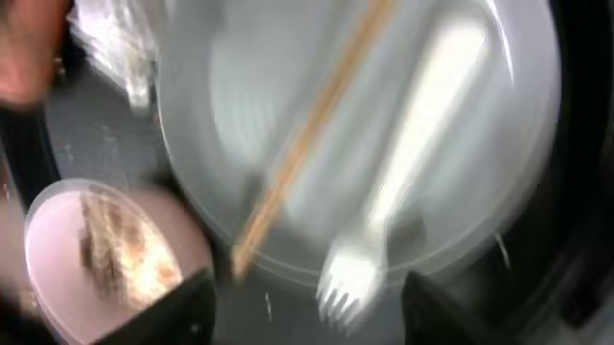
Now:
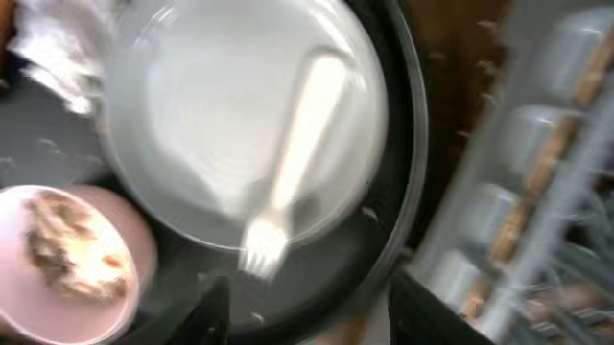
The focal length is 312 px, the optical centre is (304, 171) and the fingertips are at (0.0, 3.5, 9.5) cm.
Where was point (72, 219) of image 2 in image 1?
[124, 220]
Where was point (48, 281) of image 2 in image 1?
[96, 281]
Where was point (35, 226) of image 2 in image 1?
[86, 224]
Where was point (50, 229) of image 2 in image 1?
[101, 228]
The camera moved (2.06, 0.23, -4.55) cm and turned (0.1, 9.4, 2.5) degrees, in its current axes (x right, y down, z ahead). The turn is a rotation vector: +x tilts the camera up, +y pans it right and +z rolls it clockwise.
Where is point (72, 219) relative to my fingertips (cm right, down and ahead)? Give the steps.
In image 1: (124, 220)
Lens distortion: small, but there's too little parallax to triangulate reliably
Depth by eye ~ 23.4 cm
Right of the camera ~ -17.6 cm
Down from the camera ~ 3.7 cm
Offset = (right, down, depth) - fingertips = (-17.6, 3.7, 23.4) - (0.0, 3.5, 9.5) = (-17.6, 0.2, 13.9) cm
If I closed now, would that point be between the fingertips? no
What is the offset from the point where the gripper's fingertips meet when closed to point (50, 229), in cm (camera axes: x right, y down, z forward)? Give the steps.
In image 1: (101, 228)
Lens distortion: small
With the camera's turn undone = (101, 228) rotated by (-0.1, -9.4, -2.5) degrees = (22, 248)
Shift in x = 22 - 50 = -28 px
Pixels from centre = 22 - 304 = -282 px
Depth = (focal length * move right - pixels from centre * move ahead) / shift = (312 * 2.06 - (-282) * (-4.55)) / (-28) = (642.72 - 1283.1) / (-28) = -640.38 / (-28) = 22.9 cm
Right of the camera ~ -18.9 cm
Down from the camera ~ 4.3 cm
Offset = (right, down, depth) - fingertips = (-18.9, 4.3, 22.9) - (0.0, 3.5, 9.5) = (-18.9, 0.8, 13.4) cm
If I closed now, would that point be between the fingertips? no
